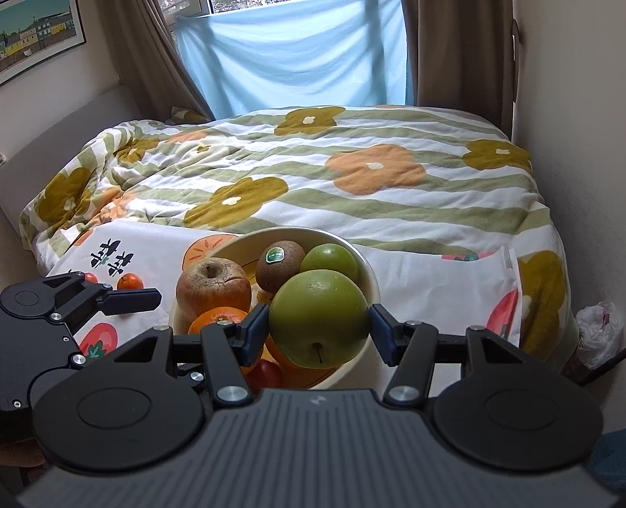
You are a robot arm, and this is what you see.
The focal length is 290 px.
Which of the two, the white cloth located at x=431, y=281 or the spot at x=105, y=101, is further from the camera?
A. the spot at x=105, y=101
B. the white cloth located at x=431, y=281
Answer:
A
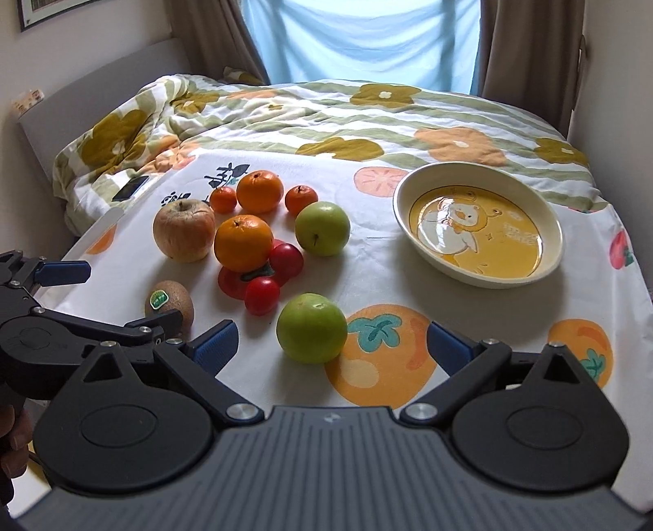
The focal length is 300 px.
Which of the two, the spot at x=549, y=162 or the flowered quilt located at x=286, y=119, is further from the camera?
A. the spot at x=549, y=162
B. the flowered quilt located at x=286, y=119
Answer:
B
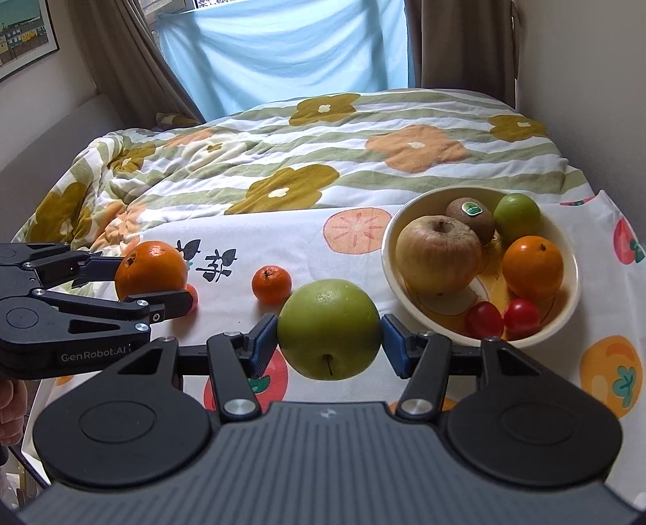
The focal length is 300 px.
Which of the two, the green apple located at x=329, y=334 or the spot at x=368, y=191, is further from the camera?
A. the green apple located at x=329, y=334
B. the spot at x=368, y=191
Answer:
B
